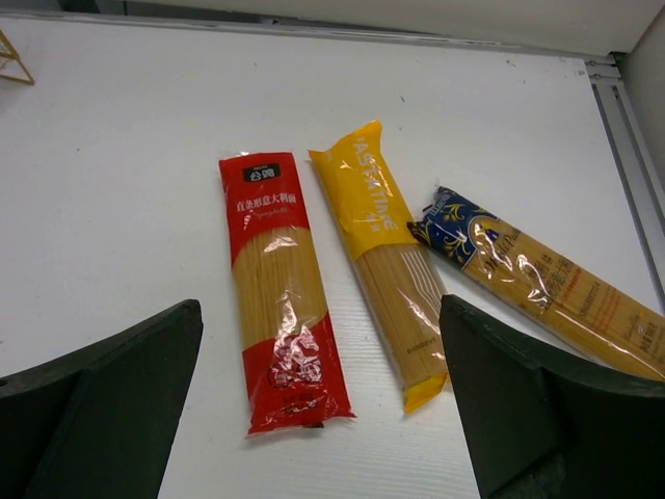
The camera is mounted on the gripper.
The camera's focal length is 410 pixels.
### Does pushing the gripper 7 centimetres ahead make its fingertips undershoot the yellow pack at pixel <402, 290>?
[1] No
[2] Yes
[2]

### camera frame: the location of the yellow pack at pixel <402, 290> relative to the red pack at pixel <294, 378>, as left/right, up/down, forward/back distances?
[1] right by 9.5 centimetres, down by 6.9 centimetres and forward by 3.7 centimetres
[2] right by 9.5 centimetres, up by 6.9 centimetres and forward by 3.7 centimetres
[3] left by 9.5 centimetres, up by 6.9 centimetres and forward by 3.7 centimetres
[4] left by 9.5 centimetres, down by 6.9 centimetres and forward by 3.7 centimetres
[2]

